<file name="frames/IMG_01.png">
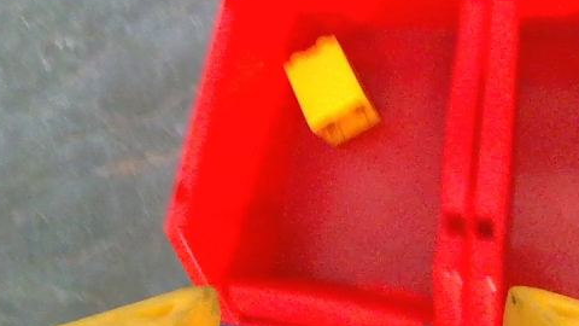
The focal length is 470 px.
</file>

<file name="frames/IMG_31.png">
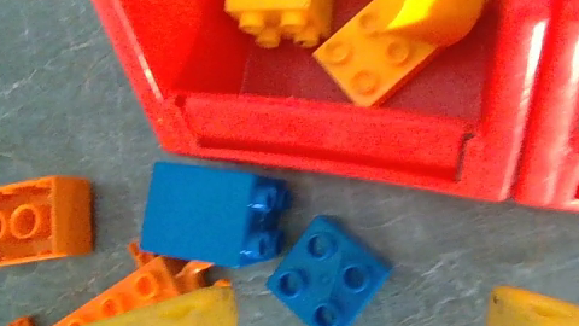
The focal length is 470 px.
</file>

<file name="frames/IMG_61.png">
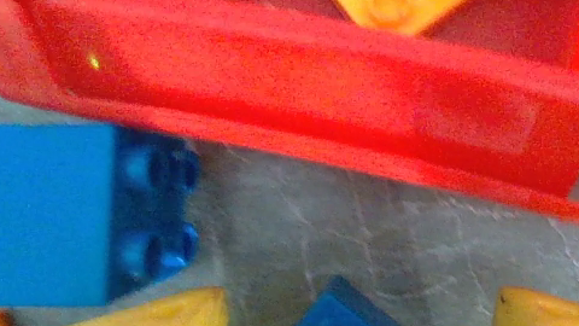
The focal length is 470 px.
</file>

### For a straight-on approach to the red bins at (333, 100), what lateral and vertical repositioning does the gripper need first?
5 millimeters to the left, then 45 millimeters up

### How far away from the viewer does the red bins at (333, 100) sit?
73 millimeters

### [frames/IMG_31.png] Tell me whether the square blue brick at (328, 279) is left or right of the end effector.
left

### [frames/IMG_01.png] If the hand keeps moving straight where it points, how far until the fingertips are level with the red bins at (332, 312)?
76 millimeters

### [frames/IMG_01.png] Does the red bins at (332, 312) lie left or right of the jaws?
left

